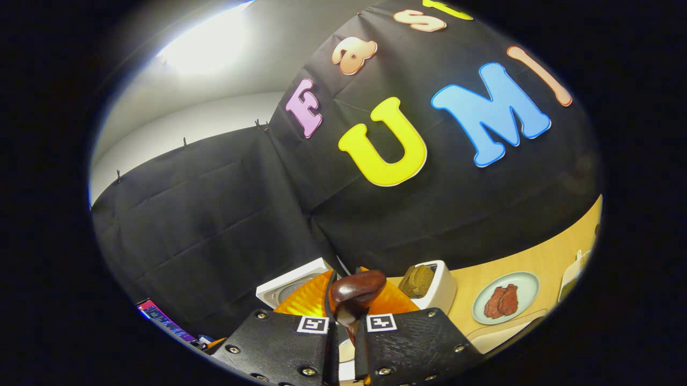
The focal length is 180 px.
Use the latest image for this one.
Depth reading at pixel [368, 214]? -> Approx. 28.0 inches
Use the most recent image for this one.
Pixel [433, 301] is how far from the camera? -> Approx. 11.8 inches
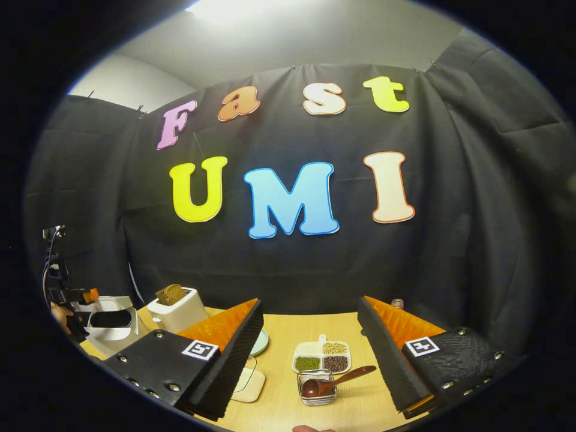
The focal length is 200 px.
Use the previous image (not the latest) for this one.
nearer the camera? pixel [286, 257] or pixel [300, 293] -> Pixel [300, 293]
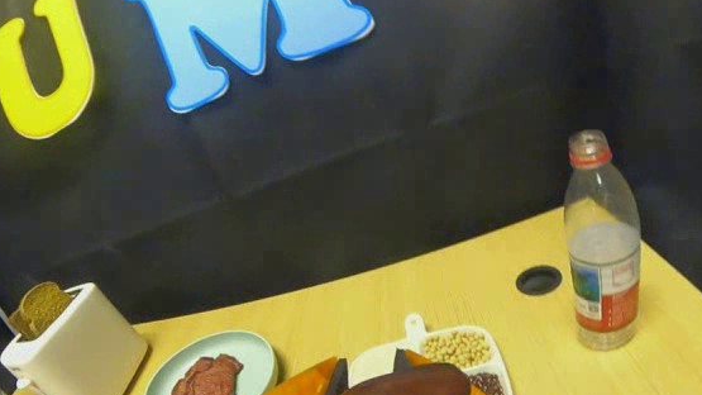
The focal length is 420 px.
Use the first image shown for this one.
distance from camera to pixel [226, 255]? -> Approx. 30.8 inches
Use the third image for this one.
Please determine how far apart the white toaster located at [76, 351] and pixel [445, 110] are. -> Approx. 26.6 inches
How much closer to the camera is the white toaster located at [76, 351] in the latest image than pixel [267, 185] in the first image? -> 19.2 inches
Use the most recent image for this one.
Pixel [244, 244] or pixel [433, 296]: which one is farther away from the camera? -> Pixel [244, 244]
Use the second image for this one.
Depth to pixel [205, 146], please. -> Approx. 31.6 inches
